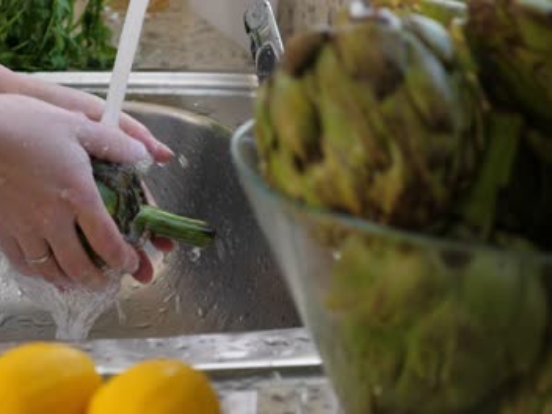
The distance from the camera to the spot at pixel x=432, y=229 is 77.8 cm.
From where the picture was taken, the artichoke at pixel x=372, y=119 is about 76.9 cm away.
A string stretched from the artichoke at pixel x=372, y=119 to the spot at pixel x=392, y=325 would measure 9.1 cm.
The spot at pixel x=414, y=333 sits 78.8 cm from the camera.
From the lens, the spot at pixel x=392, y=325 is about 79.2 cm away.
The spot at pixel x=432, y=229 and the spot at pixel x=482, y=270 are 2.9 cm apart.
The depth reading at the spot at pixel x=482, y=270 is 76.4 cm.
